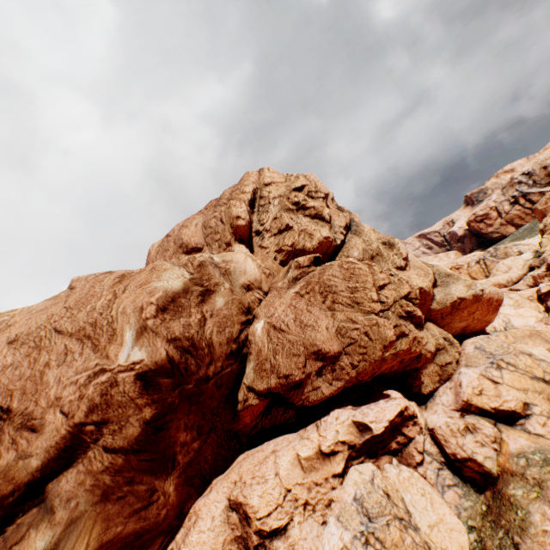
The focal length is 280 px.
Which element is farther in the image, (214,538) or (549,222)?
(549,222)

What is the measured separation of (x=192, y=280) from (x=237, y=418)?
999 centimetres

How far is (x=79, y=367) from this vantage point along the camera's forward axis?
1220 cm

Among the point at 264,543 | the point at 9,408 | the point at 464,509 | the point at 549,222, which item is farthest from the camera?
the point at 549,222

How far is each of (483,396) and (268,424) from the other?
49.2 ft

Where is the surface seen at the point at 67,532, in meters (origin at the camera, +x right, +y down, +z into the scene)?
(-8.38, 10.39, 11.10)

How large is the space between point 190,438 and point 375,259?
19131 millimetres

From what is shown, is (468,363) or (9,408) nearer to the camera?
(9,408)

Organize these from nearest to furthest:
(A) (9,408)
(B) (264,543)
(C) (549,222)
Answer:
(A) (9,408)
(B) (264,543)
(C) (549,222)

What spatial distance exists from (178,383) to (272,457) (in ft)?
24.2

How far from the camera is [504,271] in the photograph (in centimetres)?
3881

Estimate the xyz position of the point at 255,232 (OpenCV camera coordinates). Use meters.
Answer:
(-1.82, -4.00, 25.88)

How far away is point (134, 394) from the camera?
1244 cm

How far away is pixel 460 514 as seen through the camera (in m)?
17.0

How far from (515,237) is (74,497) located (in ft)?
336

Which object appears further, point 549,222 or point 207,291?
point 549,222

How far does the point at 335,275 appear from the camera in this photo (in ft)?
65.6

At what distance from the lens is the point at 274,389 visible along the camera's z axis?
699 inches

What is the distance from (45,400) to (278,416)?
1353cm

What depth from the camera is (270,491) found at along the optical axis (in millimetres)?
14375

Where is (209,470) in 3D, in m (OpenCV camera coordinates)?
(-4.15, 12.33, 17.34)

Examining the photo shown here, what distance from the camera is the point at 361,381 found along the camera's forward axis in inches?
797

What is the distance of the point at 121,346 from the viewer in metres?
12.7
